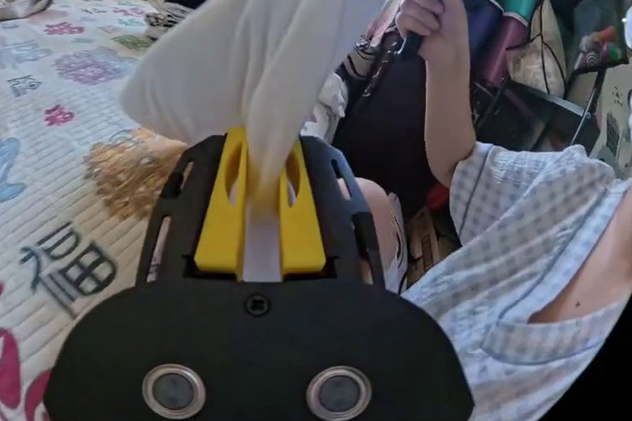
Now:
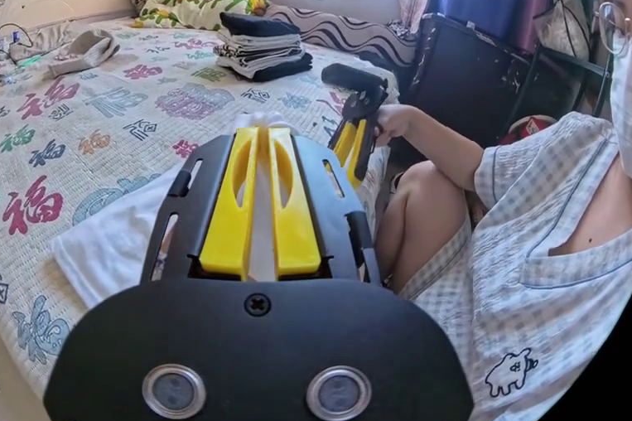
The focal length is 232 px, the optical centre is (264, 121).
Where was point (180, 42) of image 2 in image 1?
[120, 8]
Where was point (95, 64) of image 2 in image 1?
[23, 15]
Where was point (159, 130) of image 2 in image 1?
[40, 89]
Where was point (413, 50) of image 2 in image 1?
[370, 63]
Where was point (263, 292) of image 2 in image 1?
on the gripper
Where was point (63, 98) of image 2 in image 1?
out of view
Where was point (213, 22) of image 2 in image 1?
out of view
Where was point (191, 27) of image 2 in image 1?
out of view
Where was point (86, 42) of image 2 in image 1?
out of view
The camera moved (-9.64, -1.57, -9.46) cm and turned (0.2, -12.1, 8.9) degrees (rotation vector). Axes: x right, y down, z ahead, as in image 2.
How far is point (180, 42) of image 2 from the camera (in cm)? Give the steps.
In image 1: (120, 8)
Lens distortion: too large to triangulate
Depth by eye ≈ 104.2 cm
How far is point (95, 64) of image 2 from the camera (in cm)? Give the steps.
In image 1: (23, 15)
Lens distortion: too large to triangulate
Depth by eye ≈ 70.7 cm
